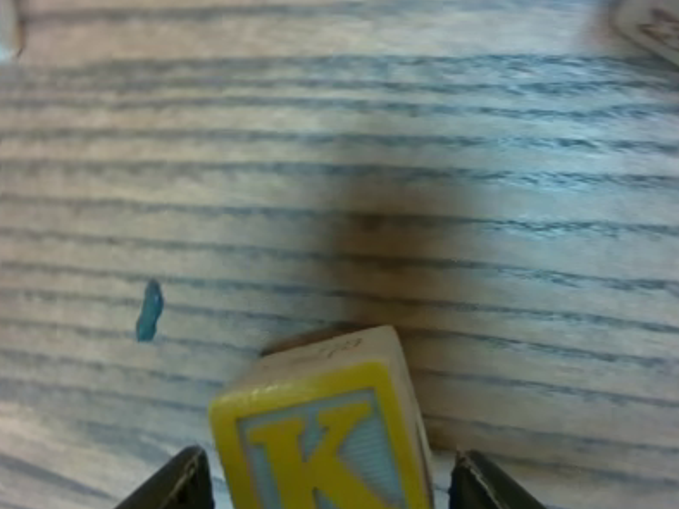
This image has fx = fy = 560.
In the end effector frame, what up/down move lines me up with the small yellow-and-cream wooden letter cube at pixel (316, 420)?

Up 0.6 in

